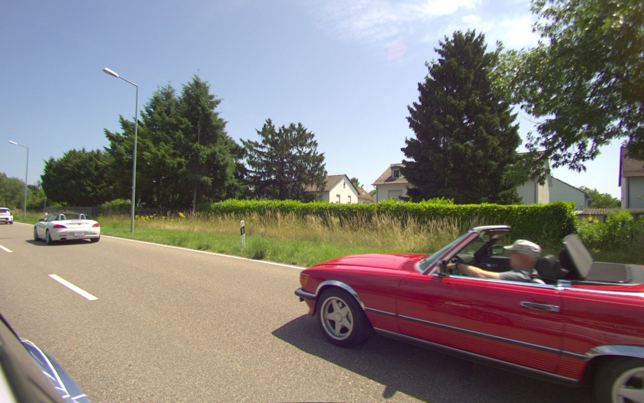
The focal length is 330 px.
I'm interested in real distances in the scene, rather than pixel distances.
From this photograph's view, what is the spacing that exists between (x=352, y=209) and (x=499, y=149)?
11080 mm

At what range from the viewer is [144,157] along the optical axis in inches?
1252

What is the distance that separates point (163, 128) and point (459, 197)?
94.8 feet

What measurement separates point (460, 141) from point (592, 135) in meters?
13.3

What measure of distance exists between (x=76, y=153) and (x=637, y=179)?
74.3 metres

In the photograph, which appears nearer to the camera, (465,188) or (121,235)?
(121,235)

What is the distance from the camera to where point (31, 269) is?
776 centimetres

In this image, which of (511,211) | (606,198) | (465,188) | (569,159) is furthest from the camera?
(606,198)

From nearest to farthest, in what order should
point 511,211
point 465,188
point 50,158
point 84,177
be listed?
point 511,211
point 465,188
point 84,177
point 50,158

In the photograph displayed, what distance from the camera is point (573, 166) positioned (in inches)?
399

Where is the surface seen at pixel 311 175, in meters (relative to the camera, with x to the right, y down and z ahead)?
(-0.87, -3.51, 48.67)

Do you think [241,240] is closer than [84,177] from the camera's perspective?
Yes

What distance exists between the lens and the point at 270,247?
34.6 feet

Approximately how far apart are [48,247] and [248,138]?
127 ft

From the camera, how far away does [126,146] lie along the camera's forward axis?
3501cm

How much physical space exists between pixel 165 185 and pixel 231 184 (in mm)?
6203

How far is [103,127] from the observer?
34.9 meters

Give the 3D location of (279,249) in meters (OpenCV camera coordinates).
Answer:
(-1.17, 1.47, 10.32)

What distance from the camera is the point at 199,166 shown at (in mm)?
34500

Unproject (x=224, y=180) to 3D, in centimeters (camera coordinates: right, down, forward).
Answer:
(-892, -185, 3228)

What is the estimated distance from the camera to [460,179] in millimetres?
25341

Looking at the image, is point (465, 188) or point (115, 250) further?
point (465, 188)

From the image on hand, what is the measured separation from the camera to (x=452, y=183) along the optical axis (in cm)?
2315
